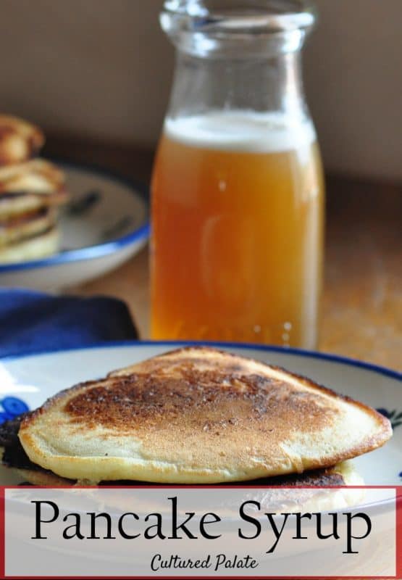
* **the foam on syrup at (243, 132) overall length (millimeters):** 57
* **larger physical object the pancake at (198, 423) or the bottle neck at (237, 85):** pancake
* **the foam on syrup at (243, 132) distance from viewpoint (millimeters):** 573
